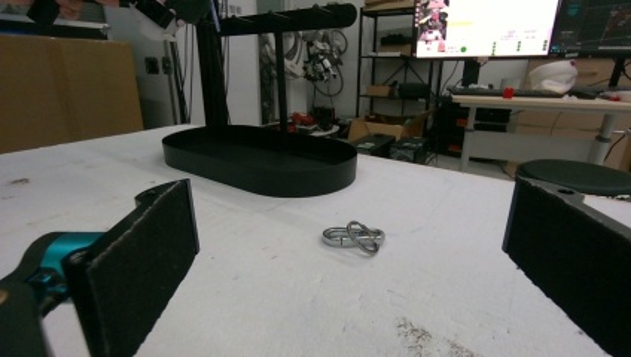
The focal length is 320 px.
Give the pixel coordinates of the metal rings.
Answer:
[354, 237]

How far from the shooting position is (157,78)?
2.234m

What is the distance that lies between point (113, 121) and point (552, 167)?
2186 mm

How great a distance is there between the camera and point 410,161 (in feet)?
5.913

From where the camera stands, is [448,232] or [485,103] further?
[485,103]

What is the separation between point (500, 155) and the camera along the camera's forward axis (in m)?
1.698

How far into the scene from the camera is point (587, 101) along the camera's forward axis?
1242 mm

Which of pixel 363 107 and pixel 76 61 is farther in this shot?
pixel 363 107

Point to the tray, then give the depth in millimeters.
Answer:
(261, 158), 479 millimeters

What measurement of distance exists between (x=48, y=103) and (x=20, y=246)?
1854 millimetres

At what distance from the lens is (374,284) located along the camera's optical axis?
8.34 inches

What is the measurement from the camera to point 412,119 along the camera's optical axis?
265.4cm

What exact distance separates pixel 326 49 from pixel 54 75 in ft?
7.739

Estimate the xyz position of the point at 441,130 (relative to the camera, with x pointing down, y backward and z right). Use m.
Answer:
(-0.432, -2.847, 1.119)

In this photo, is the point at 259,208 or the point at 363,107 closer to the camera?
the point at 259,208

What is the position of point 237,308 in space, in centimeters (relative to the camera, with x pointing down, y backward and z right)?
(7.7, -19.1, -4.6)

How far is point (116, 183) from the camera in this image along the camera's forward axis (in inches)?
14.85

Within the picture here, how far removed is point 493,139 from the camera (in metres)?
1.689

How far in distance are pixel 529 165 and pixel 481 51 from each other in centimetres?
74.7
